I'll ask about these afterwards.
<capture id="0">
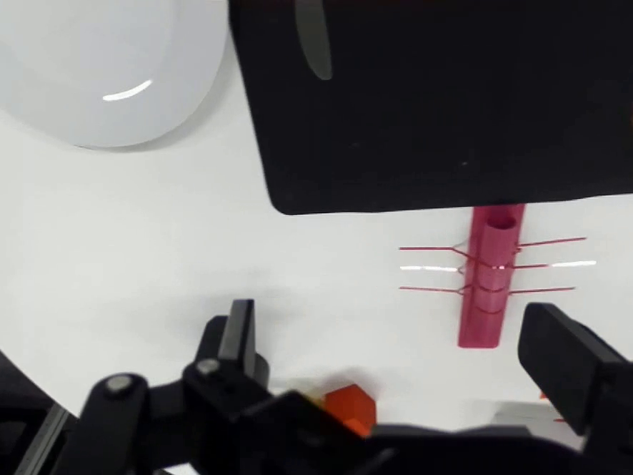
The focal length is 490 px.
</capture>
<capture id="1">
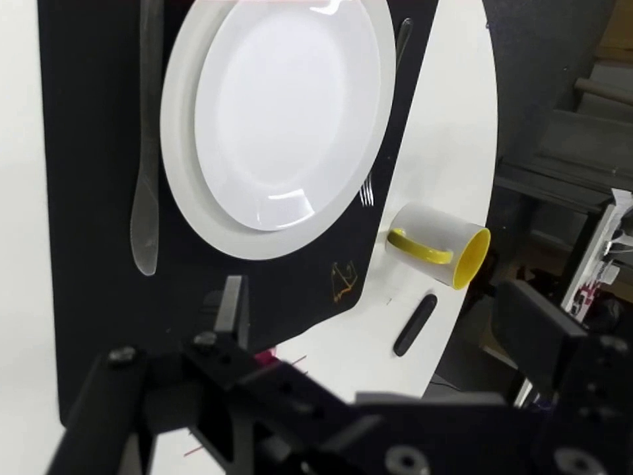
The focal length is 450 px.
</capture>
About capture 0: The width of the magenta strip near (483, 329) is 41 mm.
